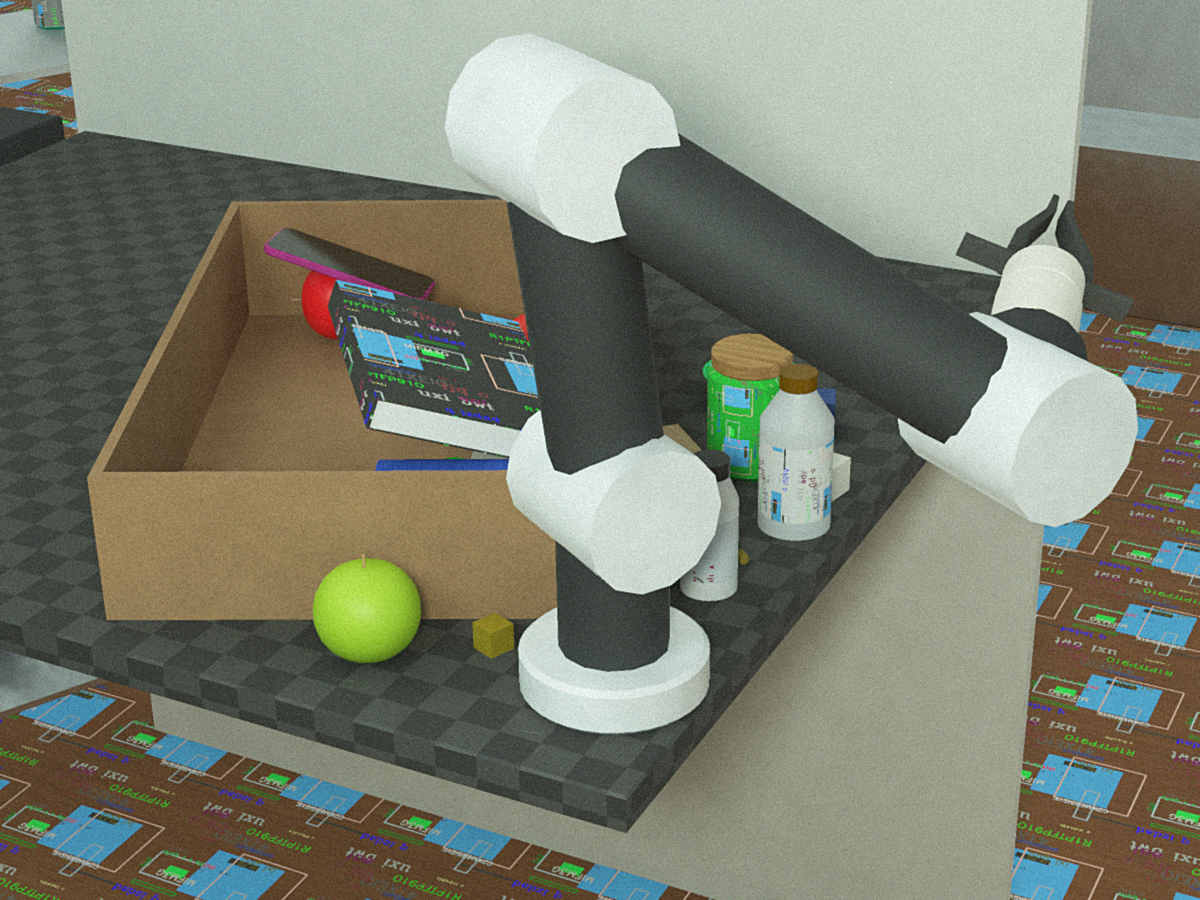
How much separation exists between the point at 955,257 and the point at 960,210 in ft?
0.172

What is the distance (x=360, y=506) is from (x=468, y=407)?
0.414 feet

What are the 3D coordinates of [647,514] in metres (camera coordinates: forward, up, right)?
(1.355, -0.042, 0.031)

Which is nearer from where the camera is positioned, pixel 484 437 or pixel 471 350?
pixel 484 437

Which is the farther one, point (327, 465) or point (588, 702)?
point (327, 465)

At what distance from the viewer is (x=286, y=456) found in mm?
1800

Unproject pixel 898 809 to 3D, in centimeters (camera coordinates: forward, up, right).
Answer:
(250.7, -43.4, 36.0)

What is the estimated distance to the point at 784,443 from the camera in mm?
1624

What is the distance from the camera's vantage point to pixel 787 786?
257.1 centimetres

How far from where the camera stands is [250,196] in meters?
2.424

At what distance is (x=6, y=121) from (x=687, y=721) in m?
2.481

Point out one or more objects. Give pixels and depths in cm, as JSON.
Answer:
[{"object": "cube", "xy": [493, 635], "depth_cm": 149.9}, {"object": "jar", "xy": [742, 397], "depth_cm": 171.2}]

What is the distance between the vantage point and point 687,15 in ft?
7.252

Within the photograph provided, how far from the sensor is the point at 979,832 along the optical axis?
2.466 m

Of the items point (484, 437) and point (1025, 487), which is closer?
point (1025, 487)

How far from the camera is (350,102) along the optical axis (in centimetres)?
245.6

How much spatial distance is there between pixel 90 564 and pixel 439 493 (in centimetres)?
31.8

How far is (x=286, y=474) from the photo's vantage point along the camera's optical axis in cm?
150.9
